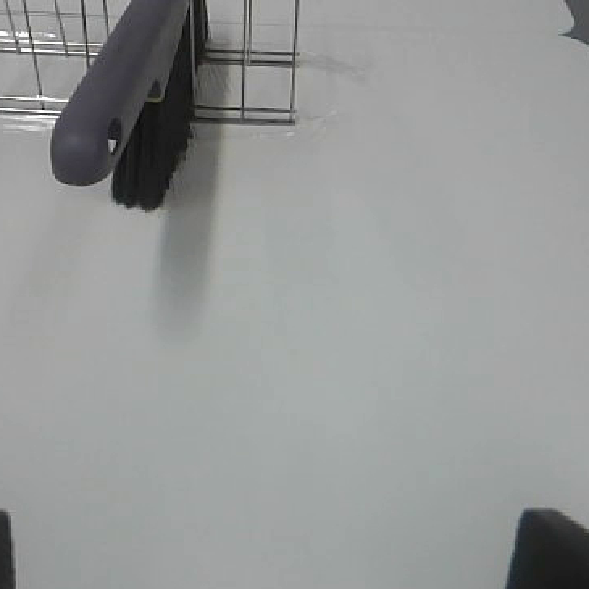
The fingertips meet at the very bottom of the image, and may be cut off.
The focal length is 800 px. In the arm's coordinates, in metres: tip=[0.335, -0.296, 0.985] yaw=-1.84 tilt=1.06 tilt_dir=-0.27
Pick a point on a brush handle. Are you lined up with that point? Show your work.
Brush handle: at (126, 76)
Going straight down, the gripper lands: below the image
Offset right in the image ≈ -0.058 m
Offset up in the image ≈ 0.301 m
Image right, in the arm's axes = (cos(yaw), sin(yaw)) = (cos(-1.84), sin(-1.84)) = (-0.266, -0.964)
Image up, in the arm's axes = (-sin(yaw), cos(yaw)) = (0.964, -0.266)
Move = offset right × image right + offset up × image up = -0.058 × (-0.266, -0.964) + 0.301 × (0.964, -0.266) = (0.306, -0.024) m
Goal = tip + move = (0.335, -0.296) + (0.306, -0.024) = (0.641, -0.320) m
Length of the move = √(0.306² + (-0.024)²) = 0.307 m
Lined up (within 0.02 m)? 0.307 ≥ 0.02, so no
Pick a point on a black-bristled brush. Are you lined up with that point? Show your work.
Black-bristled brush: at (126, 120)
Going straight down, the gripper lands: below the image
Offset right in the image ≈ -0.057 m
Offset up in the image ≈ 0.279 m
Image right, in the arm's axes = (cos(yaw), sin(yaw)) = (cos(-1.84), sin(-1.84)) = (-0.266, -0.964)
Image up, in the arm's axes = (-sin(yaw), cos(yaw)) = (0.964, -0.266)
Move = offset right × image right + offset up × image up = -0.057 × (-0.266, -0.964) + 0.279 × (0.964, -0.266) = (0.284, -0.019) m
Goal = tip + move = (0.335, -0.296) + (0.284, -0.019) = (0.619, -0.315) m
Length of the move = √(0.284² + (-0.019)²) = 0.285 m
Lined up (within 0.02 m)? 0.285 ≥ 0.02, so no
